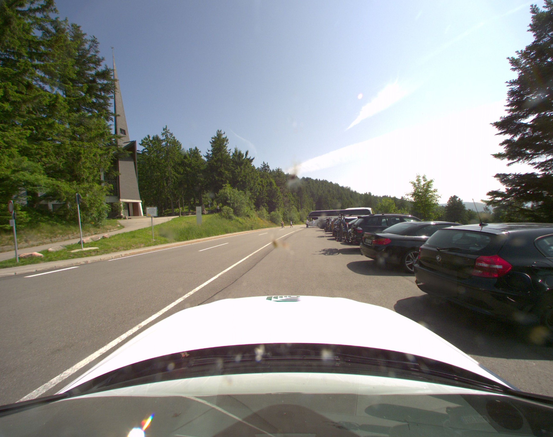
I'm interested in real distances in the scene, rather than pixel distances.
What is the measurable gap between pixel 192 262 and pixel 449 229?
7885mm

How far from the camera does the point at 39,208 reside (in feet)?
57.1

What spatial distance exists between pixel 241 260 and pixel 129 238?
41.2 ft

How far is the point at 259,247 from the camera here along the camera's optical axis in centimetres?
1166

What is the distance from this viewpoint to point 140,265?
7810mm

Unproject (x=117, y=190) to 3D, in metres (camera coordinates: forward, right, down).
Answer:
(33.94, -26.65, -4.40)

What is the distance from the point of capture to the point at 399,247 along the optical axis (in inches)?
219

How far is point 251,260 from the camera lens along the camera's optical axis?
7.82m

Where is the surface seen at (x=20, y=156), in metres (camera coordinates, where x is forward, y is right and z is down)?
(11.03, -13.86, -3.21)

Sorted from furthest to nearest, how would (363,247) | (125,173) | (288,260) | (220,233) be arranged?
1. (125,173)
2. (220,233)
3. (288,260)
4. (363,247)

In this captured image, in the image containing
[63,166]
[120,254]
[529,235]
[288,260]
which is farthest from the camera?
[63,166]

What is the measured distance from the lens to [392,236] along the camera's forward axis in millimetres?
5731

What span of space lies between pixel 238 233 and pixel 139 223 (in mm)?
12725

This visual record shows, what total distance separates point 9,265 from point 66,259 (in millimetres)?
1805

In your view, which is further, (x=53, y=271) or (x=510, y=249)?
(x=53, y=271)

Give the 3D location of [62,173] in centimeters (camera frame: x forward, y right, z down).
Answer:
(1766, -1859, -367)

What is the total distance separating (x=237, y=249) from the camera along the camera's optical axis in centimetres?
1101

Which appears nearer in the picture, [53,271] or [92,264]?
[53,271]

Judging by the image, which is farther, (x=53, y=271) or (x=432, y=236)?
(x=53, y=271)

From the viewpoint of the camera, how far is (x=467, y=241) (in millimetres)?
3430

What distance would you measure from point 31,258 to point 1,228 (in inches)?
255

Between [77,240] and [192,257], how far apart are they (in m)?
13.1

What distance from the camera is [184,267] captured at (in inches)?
285
